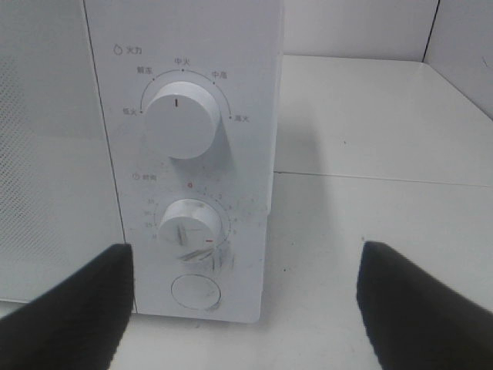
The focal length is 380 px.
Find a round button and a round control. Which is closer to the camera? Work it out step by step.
Round button: pixel (196, 292), depth ≈ 27.6 cm
Round control: pixel (182, 113), depth ≈ 18.8 cm
Comparison: 18.8 < 27.6
Closer: round control
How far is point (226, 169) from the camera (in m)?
0.222
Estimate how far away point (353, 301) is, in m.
0.335
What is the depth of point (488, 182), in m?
0.524
